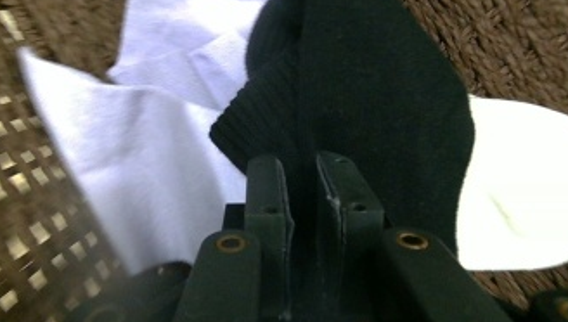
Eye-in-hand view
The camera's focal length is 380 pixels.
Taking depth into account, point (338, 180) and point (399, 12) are 4 in apart.
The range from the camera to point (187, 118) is 5 in.
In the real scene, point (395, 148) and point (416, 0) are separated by 3 in, point to point.
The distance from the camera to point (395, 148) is 6 in.
